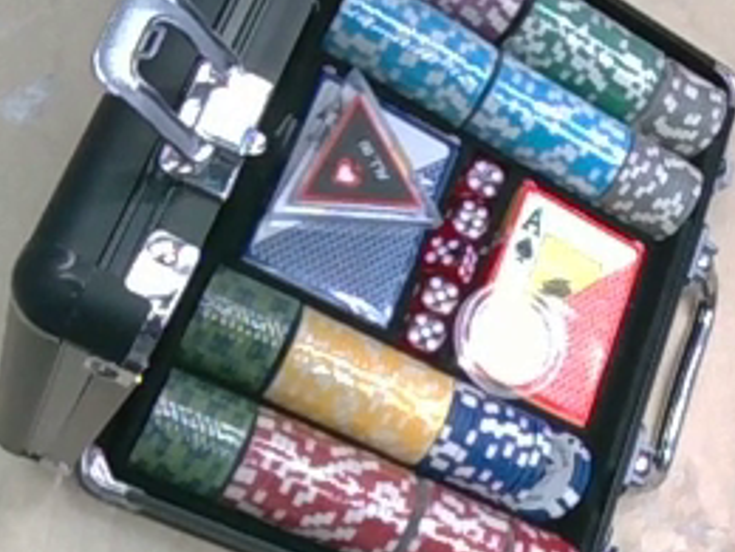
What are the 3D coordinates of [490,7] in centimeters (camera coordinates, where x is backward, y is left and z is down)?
(-53.5, -5.5, -11.5)

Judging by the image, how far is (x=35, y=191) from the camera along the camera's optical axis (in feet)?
1.633

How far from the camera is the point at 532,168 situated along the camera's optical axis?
541mm

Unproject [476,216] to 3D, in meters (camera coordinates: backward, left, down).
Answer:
(-0.526, -0.048, -0.025)

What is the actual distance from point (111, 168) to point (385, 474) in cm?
23.9

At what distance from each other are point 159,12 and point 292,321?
234 millimetres

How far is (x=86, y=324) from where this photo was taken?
252 millimetres

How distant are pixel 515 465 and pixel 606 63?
188 millimetres

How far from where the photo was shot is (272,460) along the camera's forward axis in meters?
0.453

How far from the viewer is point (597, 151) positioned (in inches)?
21.03

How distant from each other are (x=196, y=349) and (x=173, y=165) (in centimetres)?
21.0

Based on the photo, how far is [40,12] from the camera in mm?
516

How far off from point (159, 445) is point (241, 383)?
0.040 m

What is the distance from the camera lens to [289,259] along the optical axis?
0.492 metres

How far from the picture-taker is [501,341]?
0.513 m

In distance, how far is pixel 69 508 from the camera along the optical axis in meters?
0.473

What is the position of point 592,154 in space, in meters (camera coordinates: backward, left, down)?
(-0.533, -0.100, -0.053)
